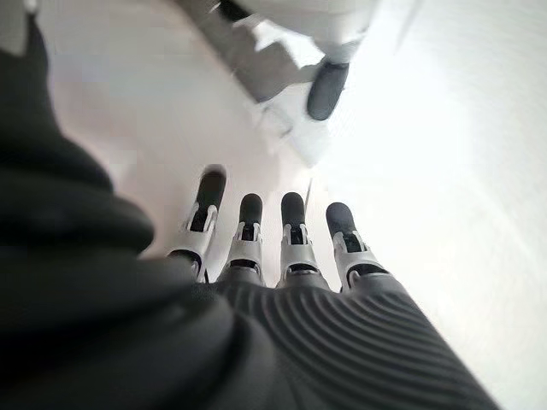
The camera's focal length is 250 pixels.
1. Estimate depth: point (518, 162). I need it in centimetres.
It's about 46.7 cm away.
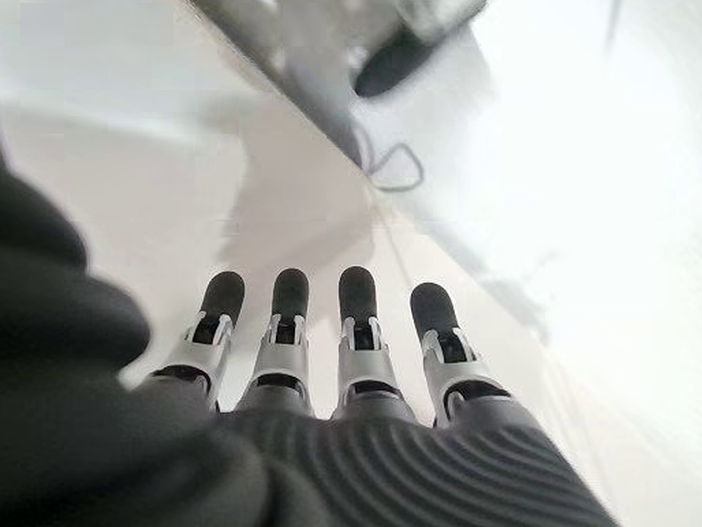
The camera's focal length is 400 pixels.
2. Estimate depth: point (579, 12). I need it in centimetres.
It's about 51.1 cm away.
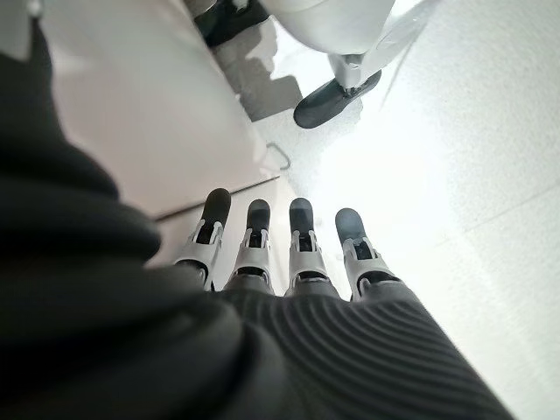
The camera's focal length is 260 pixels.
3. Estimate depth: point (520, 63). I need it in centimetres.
It's about 48.1 cm away.
